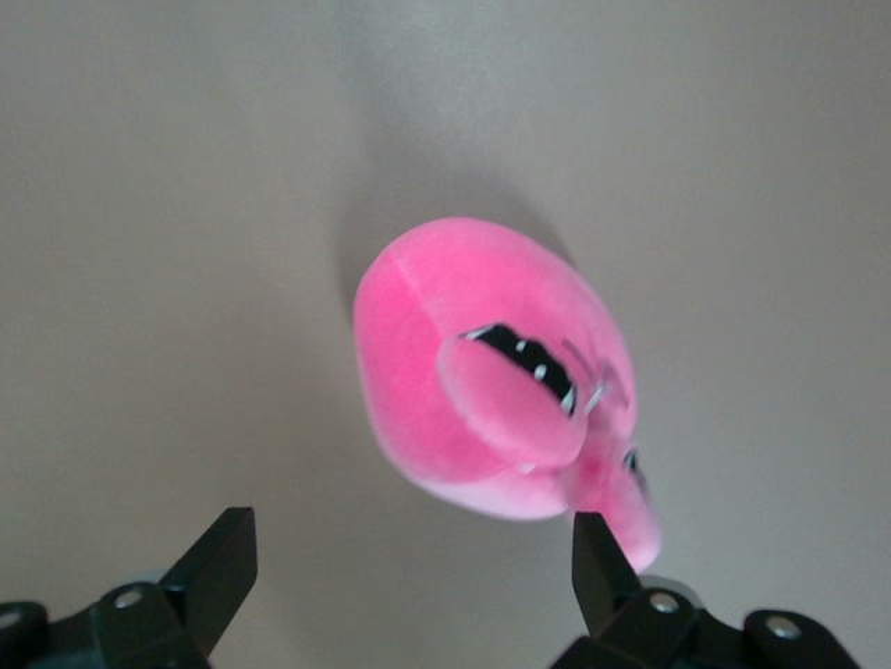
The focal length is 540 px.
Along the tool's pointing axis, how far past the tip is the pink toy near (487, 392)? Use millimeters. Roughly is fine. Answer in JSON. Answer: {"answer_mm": 13}
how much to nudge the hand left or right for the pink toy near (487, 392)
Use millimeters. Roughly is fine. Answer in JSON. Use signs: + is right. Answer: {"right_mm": 23}
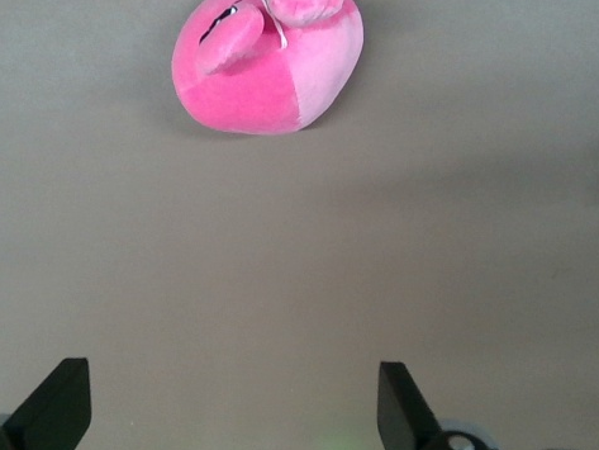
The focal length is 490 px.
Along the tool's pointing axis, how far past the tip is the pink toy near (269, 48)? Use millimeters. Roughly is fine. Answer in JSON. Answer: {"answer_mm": 222}
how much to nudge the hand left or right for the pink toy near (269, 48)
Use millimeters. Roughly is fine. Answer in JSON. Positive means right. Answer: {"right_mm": 12}
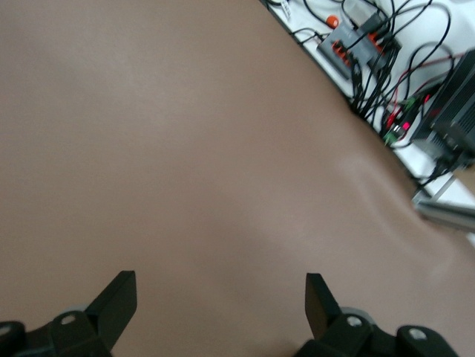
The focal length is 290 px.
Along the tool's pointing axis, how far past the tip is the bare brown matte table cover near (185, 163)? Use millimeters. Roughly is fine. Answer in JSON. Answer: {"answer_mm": 396}
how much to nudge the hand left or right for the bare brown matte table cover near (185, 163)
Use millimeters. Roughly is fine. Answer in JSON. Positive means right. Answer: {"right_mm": -94}
